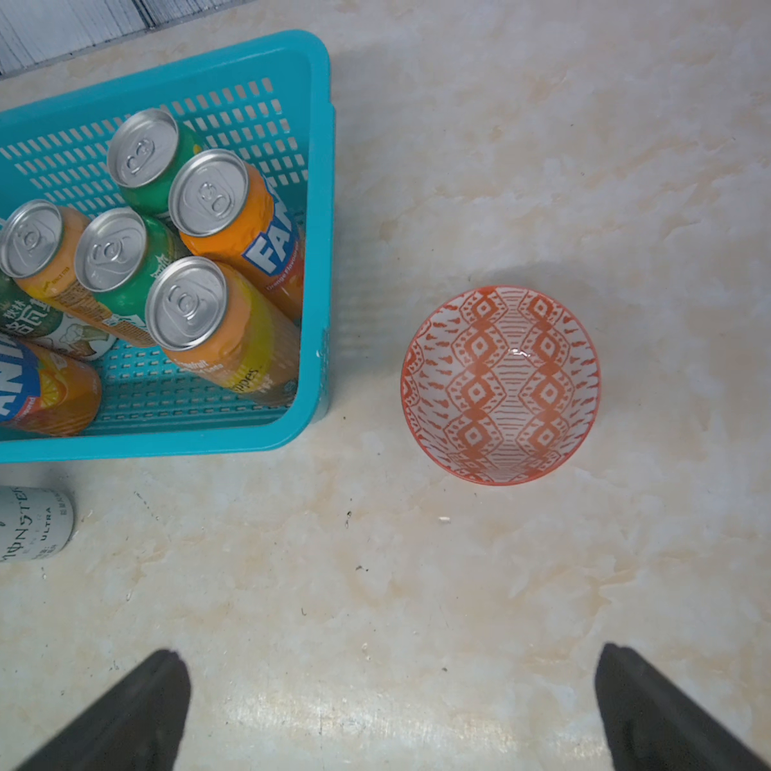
With the camera turning rightward, would whatever is at the centre of the current view leave the shot earlier or later than the turquoise basket seen at (250, 92)?
Answer: later
Would a gripper entering from the right border of the photo reach the turquoise basket seen at (250, 92) sooner than one entering from the left border?
Answer: no
